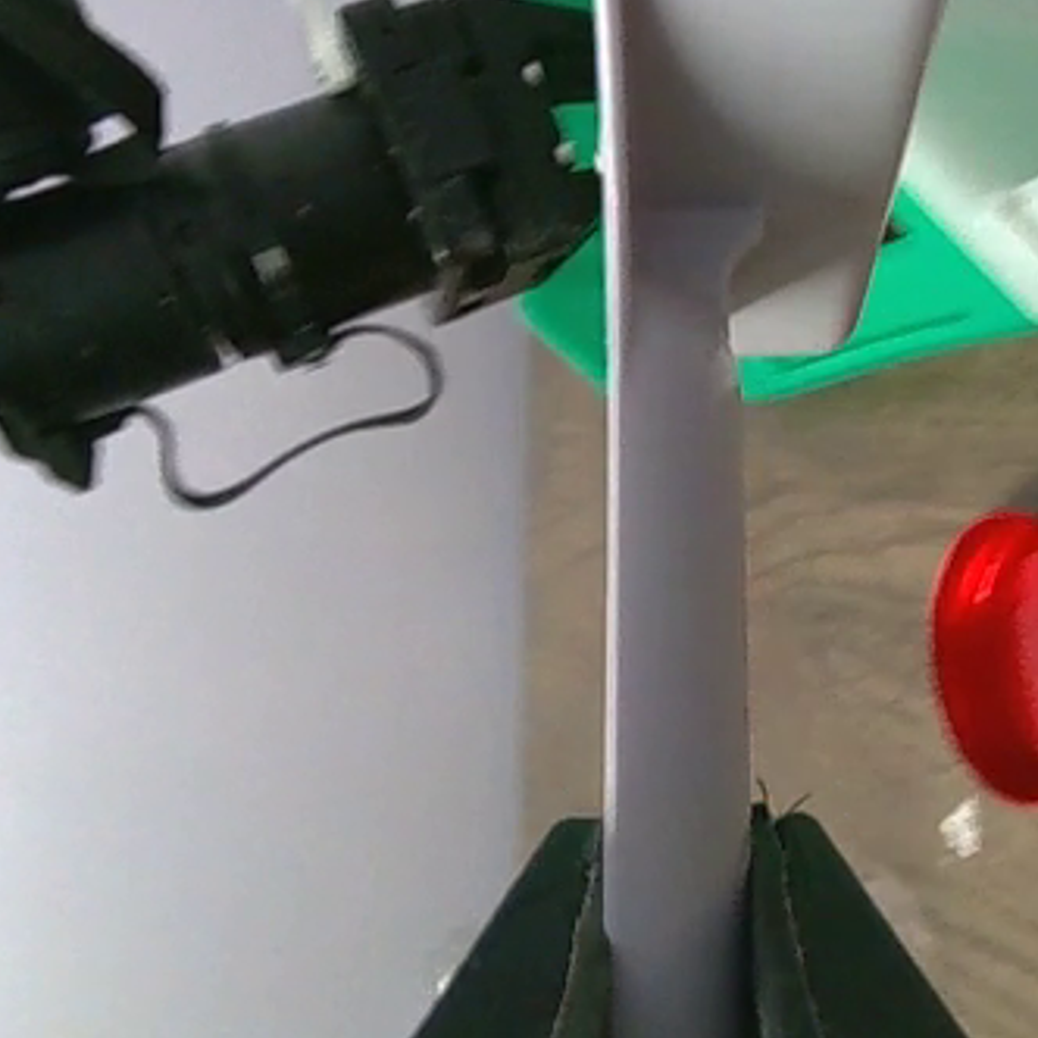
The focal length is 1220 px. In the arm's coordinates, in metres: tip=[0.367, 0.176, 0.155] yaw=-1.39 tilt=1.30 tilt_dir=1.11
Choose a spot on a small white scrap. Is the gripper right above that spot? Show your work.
Small white scrap: pixel (964, 826)
Spot straight below the gripper: right of the image
Gap right in the image ≈ -0.186 m
Gap up in the image ≈ -0.024 m
Image right, in the arm's axes = (cos(yaw), sin(yaw)) = (cos(-1.39), sin(-1.39)) = (0.180, -0.984)
Image up, in the arm's axes = (-sin(yaw), cos(yaw)) = (0.984, 0.180)
Move = gap right × image right + gap up × image up = -0.186 × (0.180, -0.984) + (-0.024) × (0.984, 0.180) = (-0.057, 0.179) m
Goal = tip + move = (0.367, 0.176) + (-0.057, 0.179) = (0.310, 0.355) m
Distance to move = √((-0.057)² + 0.179²) = 0.188 m
Lined up (within 0.02 m)? 0.188 ≥ 0.02, so no
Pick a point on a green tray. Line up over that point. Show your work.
Green tray: pixel (930, 304)
Spot straight below the gripper: right of the image
Gap right in the image ≈ -0.127 m
Gap up in the image ≈ 0.093 m
Image right, in the arm's axes = (cos(yaw), sin(yaw)) = (cos(-1.39), sin(-1.39)) = (0.180, -0.984)
Image up, in the arm's axes = (-sin(yaw), cos(yaw)) = (0.984, 0.180)
Move = gap right × image right + gap up × image up = -0.127 × (0.180, -0.984) + 0.093 × (0.984, 0.180) = (0.069, 0.142) m
Goal = tip + move = (0.367, 0.176) + (0.069, 0.142) = (0.436, 0.318) m
Distance to move = √(0.069² + 0.142²) = 0.158 m
Lined up before moving (within 0.02 m)? 0.158 ≥ 0.02, so no
